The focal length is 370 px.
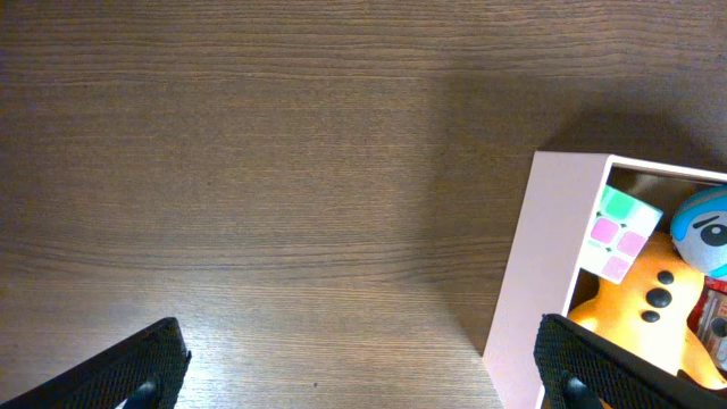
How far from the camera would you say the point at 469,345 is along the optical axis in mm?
325

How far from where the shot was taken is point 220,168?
314 millimetres

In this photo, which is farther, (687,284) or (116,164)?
(116,164)

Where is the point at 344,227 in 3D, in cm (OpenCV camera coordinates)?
(-1.7, 1.9, 31.5)

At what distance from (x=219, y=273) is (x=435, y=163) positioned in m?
0.21

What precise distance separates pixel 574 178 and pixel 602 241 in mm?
55

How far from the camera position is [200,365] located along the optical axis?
34.5cm

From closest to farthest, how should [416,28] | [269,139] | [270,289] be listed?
[416,28] → [269,139] → [270,289]

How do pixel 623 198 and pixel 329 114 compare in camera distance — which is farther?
pixel 329 114

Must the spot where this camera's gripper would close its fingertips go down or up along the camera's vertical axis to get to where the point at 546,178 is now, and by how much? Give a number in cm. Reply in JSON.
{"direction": "up", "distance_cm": 5.3}

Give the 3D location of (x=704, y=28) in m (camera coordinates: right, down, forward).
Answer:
(0.254, -0.132, 0.273)

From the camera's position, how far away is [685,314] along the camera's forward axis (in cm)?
24.8

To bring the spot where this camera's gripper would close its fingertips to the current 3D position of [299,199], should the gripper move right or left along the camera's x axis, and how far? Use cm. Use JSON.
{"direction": "left", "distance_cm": 5.5}

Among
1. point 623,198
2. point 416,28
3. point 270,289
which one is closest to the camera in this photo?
point 623,198

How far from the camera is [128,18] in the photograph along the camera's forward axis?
29.9cm

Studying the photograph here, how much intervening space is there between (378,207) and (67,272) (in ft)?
0.97

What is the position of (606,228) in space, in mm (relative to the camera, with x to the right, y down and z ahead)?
(162, 16, 245)

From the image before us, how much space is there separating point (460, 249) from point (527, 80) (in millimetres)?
145

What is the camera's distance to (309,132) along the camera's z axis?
0.999 feet

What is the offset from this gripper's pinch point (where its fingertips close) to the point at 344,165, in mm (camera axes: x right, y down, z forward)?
(-16, -67, 212)

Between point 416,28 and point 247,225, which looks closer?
point 416,28

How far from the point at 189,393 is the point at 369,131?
30.0 centimetres

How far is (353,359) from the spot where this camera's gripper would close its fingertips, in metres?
0.26

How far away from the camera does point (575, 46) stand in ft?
0.92

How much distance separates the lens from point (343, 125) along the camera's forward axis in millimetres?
302

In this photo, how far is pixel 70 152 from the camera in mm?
320

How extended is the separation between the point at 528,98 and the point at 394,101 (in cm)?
10.5
